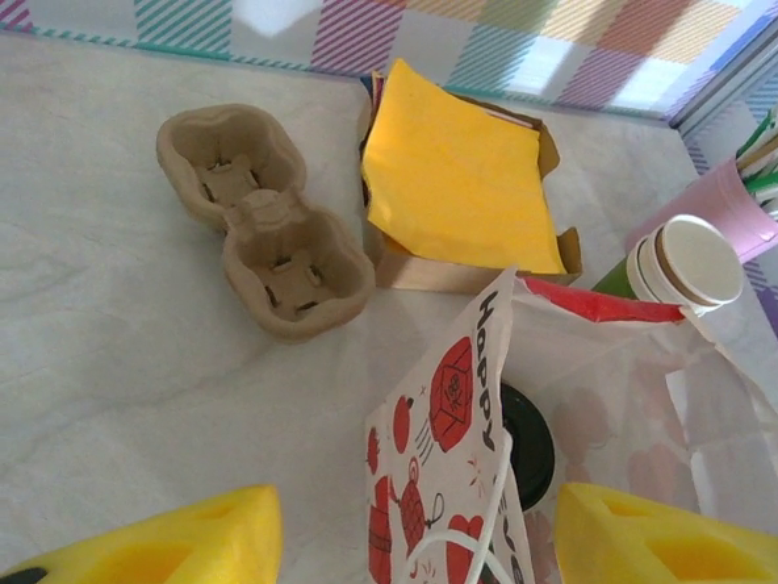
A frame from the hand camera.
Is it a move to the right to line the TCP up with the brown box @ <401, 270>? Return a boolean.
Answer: false
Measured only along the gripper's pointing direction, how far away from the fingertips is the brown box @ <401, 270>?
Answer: approx. 36.7 centimetres
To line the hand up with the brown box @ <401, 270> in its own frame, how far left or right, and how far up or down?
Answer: left by 1.0 centimetres / down by 9.3 centimetres
